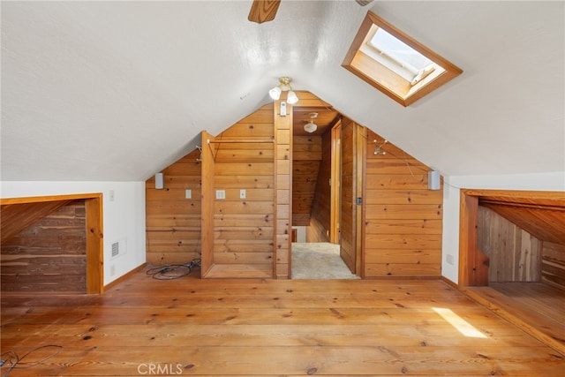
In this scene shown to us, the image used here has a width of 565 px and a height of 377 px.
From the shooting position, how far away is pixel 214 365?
136 cm

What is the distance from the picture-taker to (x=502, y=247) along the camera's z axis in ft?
8.17

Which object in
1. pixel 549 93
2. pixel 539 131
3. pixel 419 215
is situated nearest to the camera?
pixel 549 93

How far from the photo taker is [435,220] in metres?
2.54

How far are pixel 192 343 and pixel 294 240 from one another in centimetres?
539

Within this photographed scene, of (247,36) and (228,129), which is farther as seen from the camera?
(228,129)

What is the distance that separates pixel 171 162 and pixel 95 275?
4.77ft

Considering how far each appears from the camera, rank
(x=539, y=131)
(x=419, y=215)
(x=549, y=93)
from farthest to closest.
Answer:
1. (x=419, y=215)
2. (x=539, y=131)
3. (x=549, y=93)

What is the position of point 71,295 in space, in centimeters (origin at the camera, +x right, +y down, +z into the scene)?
(-209, 106, 214)

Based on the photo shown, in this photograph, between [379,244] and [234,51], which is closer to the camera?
[234,51]

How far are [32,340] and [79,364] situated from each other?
1.72ft

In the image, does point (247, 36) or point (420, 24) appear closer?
point (420, 24)

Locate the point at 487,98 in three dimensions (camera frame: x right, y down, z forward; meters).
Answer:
(1.20, -0.53, 1.26)

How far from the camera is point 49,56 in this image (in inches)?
37.3

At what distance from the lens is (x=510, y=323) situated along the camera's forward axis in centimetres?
176

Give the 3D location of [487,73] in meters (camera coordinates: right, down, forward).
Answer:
(1.09, -0.61, 1.14)

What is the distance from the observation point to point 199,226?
9.64 ft

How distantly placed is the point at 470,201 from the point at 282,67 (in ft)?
7.73

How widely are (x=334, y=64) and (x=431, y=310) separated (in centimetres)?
230

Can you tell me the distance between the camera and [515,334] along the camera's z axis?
163cm

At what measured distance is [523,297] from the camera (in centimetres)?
215

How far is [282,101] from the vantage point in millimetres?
2559

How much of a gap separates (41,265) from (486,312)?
422 centimetres
